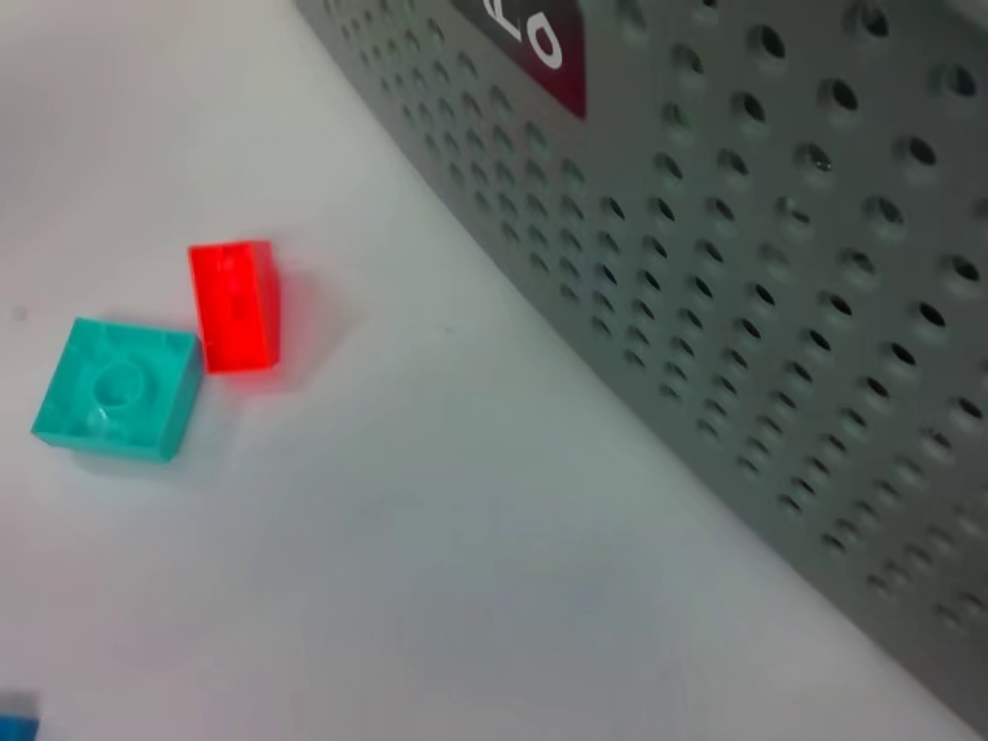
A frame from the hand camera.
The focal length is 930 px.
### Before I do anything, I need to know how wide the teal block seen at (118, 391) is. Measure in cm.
approximately 3.3cm

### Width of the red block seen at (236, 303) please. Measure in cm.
approximately 2.1cm

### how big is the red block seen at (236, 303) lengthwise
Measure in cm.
approximately 3.1cm

